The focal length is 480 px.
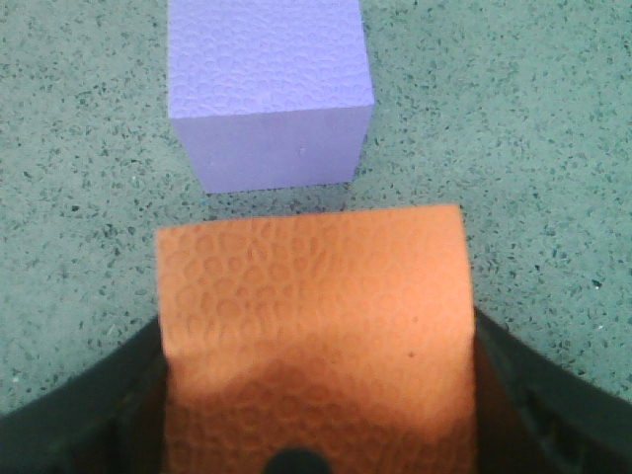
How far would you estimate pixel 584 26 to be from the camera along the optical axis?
0.227 metres

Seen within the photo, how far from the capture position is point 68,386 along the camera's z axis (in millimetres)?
76

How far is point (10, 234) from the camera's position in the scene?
18.5 cm

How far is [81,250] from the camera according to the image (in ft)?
0.603

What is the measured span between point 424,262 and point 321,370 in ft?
0.094

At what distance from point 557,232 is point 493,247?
2.7 centimetres

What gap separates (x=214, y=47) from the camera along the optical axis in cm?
14.5

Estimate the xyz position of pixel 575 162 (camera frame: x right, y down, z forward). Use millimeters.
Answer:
(108, -22, 204)

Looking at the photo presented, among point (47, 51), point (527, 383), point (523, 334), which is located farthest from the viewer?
point (47, 51)

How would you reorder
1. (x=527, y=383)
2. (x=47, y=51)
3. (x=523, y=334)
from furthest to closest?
(x=47, y=51)
(x=523, y=334)
(x=527, y=383)

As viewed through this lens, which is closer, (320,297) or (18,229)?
(320,297)

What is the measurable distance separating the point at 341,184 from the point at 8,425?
0.479 feet

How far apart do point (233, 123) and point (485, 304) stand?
114 millimetres

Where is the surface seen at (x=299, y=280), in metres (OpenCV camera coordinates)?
(-0.003, 0.013, 0.093)

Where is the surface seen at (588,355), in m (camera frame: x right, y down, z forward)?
(0.099, 0.051, 0.178)

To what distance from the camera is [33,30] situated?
21.6 centimetres

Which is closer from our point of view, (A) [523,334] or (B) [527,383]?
(B) [527,383]

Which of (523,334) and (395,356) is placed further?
(523,334)

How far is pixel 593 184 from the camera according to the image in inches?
7.90

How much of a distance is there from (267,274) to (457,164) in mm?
132

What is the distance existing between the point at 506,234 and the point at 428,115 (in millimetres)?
60

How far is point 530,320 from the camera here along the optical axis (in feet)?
0.594

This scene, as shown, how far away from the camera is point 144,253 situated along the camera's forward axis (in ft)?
0.604
